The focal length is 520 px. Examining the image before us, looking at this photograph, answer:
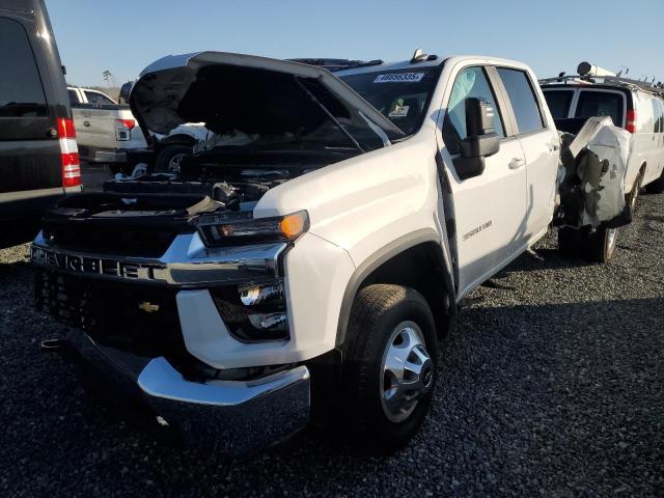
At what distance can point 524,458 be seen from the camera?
2500mm

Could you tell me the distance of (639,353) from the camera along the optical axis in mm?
3615

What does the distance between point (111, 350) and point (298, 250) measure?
0.92 metres

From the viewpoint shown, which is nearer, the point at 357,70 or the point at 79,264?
the point at 79,264

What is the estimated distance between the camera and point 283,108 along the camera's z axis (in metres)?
3.06

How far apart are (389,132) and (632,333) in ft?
8.56

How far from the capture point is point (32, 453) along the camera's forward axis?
2516 mm

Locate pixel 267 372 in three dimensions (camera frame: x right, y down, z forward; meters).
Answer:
(-0.24, 0.46, 1.96)

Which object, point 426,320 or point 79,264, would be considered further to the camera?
point 426,320

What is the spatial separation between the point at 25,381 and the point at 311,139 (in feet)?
7.42

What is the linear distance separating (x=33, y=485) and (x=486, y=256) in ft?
9.14

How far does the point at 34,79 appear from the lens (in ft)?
14.8

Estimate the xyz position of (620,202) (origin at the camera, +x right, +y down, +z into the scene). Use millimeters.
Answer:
(2848, -455, 5152)

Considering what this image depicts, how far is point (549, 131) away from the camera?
4523 millimetres

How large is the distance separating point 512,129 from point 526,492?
257 cm

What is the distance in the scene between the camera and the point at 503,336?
3.85 m

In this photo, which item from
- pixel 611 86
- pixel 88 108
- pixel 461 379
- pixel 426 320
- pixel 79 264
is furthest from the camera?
pixel 88 108

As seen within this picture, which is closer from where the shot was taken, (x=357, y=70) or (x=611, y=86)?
(x=357, y=70)

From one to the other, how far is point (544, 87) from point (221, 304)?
772 centimetres

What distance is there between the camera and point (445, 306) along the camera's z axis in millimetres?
2898

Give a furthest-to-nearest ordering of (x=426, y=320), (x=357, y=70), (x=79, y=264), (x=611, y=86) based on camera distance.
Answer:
(x=611, y=86), (x=357, y=70), (x=426, y=320), (x=79, y=264)

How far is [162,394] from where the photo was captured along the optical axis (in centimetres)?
190

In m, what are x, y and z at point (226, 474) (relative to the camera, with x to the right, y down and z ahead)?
(-0.48, 1.03, 2.38)
